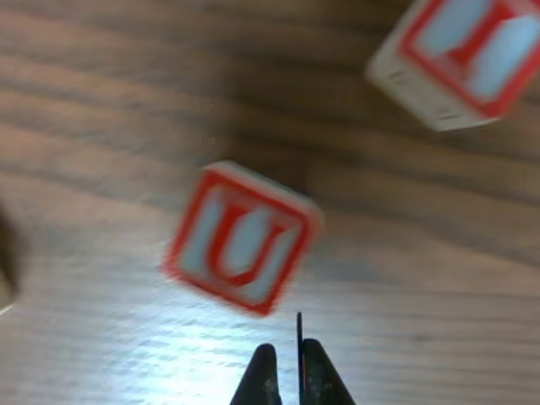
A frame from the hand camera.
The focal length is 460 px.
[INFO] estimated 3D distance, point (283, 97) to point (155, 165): 4.3 cm
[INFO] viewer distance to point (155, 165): 13.8 cm
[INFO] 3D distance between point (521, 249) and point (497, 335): 2.8 cm
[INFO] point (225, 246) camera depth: 11.0 cm
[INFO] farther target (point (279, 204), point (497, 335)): point (497, 335)
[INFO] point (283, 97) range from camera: 13.6 cm
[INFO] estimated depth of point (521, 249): 13.9 cm
